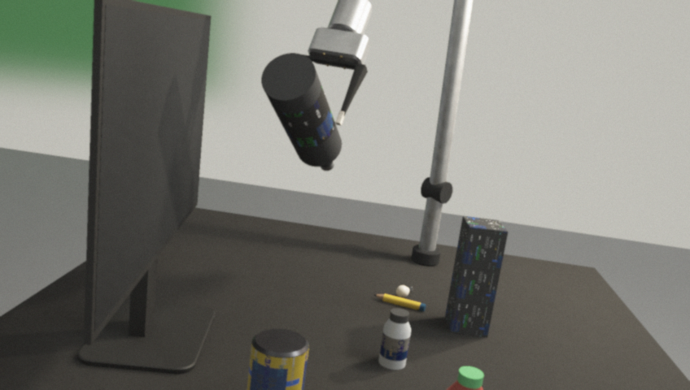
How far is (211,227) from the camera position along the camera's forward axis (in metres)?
1.59

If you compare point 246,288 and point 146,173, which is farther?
point 246,288

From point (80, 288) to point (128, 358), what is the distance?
29.1 centimetres

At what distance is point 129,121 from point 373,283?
745 mm

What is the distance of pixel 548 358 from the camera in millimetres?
1108

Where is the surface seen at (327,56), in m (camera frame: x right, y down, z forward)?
(-0.032, -0.256, 1.166)

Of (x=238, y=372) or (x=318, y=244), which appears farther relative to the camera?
(x=318, y=244)

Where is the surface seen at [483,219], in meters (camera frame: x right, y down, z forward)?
(0.257, 0.046, 1.169)

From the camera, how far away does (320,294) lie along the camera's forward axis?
1258 mm

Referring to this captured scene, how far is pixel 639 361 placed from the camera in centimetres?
114.2

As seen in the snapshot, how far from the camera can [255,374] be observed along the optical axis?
2.619ft

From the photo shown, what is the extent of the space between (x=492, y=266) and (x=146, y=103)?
0.66 meters

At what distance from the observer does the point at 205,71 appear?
118.4cm

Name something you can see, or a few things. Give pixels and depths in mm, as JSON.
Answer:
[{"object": "monitor", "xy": [142, 183], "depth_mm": 826}, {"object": "marker", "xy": [402, 301], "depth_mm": 1246}, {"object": "box", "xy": [475, 275], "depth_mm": 1132}, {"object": "bottle", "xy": [303, 109], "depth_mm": 997}]

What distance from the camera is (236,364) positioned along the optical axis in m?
0.96

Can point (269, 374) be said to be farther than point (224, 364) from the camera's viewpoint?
No

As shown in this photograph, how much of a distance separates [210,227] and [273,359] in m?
0.85

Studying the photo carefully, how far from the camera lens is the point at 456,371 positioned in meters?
1.02
